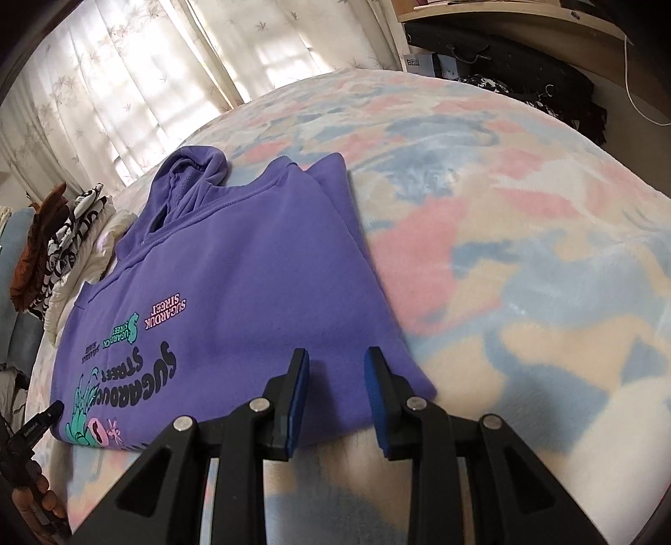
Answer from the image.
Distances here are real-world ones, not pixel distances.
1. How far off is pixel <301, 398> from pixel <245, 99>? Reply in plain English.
The distance is about 138.8 centimeters.
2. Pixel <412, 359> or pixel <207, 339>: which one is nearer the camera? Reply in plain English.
It looks like pixel <412, 359> is nearer.
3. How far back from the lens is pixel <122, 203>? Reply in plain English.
Pixel <122, 203> sits about 69.2 centimeters away.
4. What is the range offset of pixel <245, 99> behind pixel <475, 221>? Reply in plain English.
81.0 centimeters more distance.
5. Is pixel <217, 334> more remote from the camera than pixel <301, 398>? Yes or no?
yes
